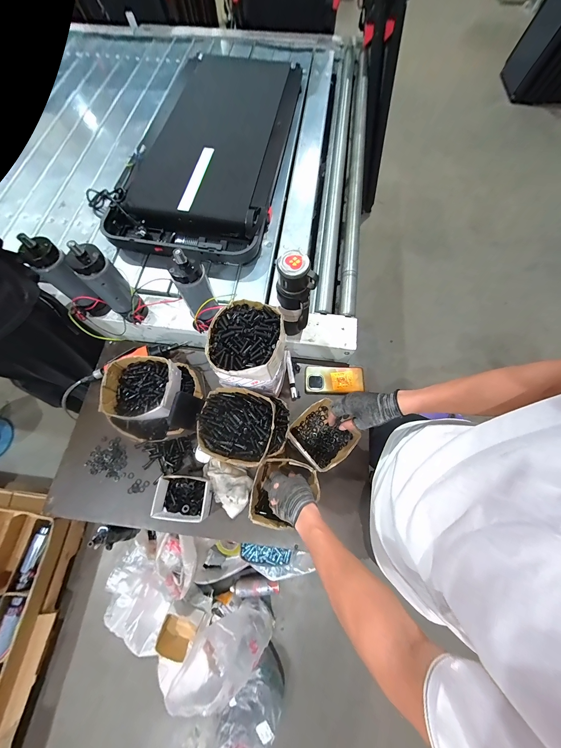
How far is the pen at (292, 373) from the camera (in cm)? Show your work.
Edges: (287, 351), (295, 400)
Actual size parallel to the image plane ≈ 14.3 cm
Size in the image = √((295 - 287)² + (400 - 351)²) = 50 px
Focal length ≈ 250 px
Depth = focal length × actual size / size in the image = 250 × 14.3 / 50 = 71.5 cm
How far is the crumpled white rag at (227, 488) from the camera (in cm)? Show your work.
Edges: (209, 461), (247, 505)
Actual size parallel to the image plane ≈ 14.4 cm
Size in the image = √((247 - 209)² + (505 - 461)²) = 58 px
Depth = focal length × actual size / size in the image = 250 × 14.4 / 58 = 62.1 cm
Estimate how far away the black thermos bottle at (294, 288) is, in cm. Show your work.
Edges: (296, 250), (294, 335)
Actual size parallel to the image plane ≈ 19.9 cm
Size in the image = √((296 - 294)² + (335 - 250)²) = 85 px
Depth = focal length × actual size / size in the image = 250 × 19.9 / 85 = 58.5 cm
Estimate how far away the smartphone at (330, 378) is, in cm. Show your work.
Edges: (304, 379), (363, 381)
Actual size parallel to the image plane ≈ 16.9 cm
Size in the image = √((363 - 304)² + (381 - 379)²) = 59 px
Depth = focal length × actual size / size in the image = 250 × 16.9 / 59 = 71.6 cm
